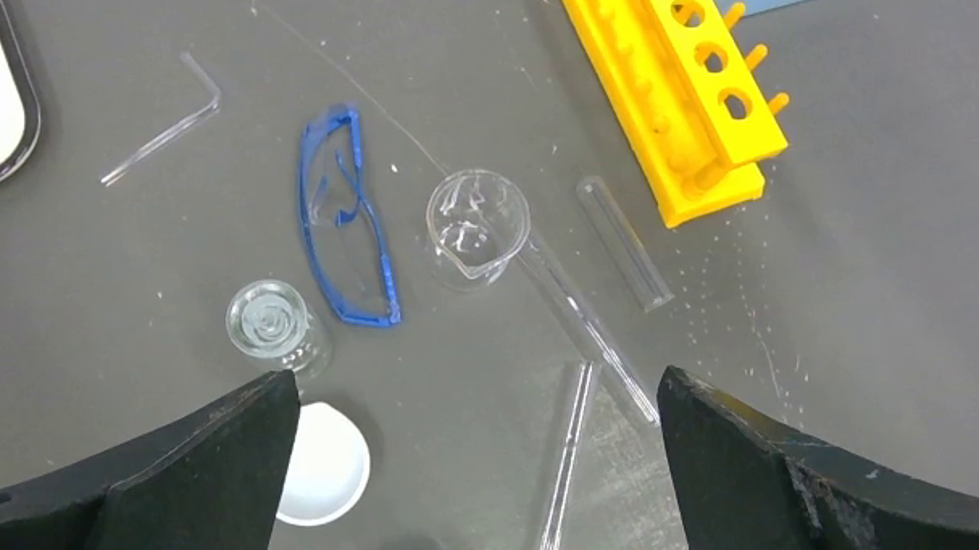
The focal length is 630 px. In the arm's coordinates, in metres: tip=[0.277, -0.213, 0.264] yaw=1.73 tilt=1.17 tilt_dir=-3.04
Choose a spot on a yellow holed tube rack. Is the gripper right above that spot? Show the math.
Yellow holed tube rack: pixel (718, 128)
Where the gripper would land: (426, 454)
Gap right in the picture ≈ 0.158 m
Gap up in the picture ≈ 0.175 m
Picture right, in the arm's axes = (cos(yaw), sin(yaw)) = (cos(1.73), sin(1.73)) = (-0.159, 0.987)
Picture up, in the arm's axes = (-sin(yaw), cos(yaw)) = (-0.987, -0.159)
Move = gap right * picture right + gap up * picture up = 0.158 * (-0.159, 0.987) + 0.175 * (-0.987, -0.159) = (-0.198, 0.128) m
New position = tip + move = (0.277, -0.213) + (-0.198, 0.128) = (0.079, -0.085) m
Distance to move = sqrt((-0.198)^2 + 0.128^2) = 0.236 m
Lined up (within 0.02 m)? 0.236 >= 0.02, so no
